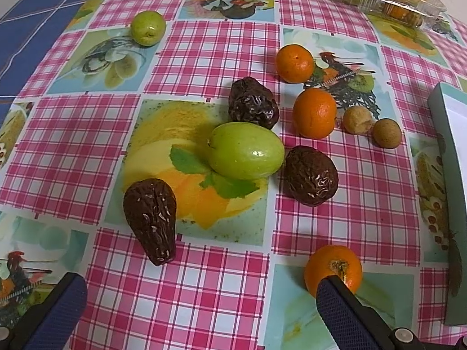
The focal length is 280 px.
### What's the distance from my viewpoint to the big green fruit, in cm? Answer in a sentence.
The depth is 17.1cm.

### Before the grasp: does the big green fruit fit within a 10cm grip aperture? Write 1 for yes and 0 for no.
1

